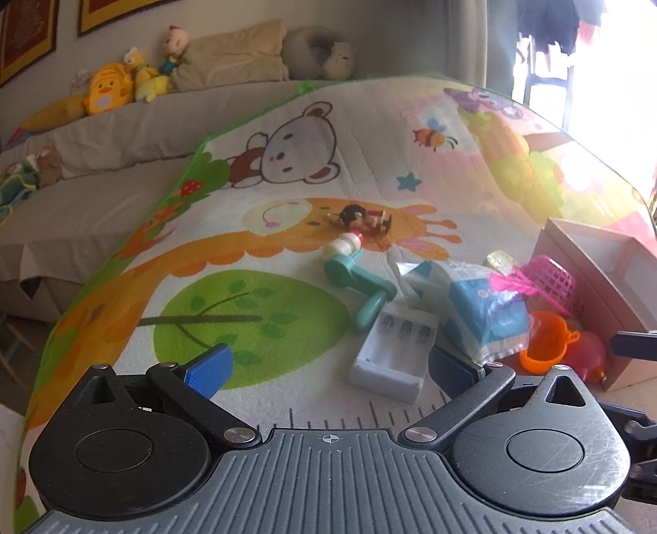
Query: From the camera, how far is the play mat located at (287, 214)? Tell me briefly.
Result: In camera coordinates, the play mat located at (287, 214) has a depth of 0.422 m.
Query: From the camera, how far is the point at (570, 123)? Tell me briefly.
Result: In camera coordinates, the point at (570, 123) has a depth of 1.830 m.
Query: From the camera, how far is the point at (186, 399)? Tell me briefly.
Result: In camera coordinates, the point at (186, 399) has a depth of 0.073 m.
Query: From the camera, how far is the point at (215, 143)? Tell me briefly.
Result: In camera coordinates, the point at (215, 143) has a depth of 0.673 m.
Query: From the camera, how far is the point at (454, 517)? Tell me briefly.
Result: In camera coordinates, the point at (454, 517) has a depth of 0.035 m.
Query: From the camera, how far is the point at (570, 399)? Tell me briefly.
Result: In camera coordinates, the point at (570, 399) has a depth of 0.068 m.
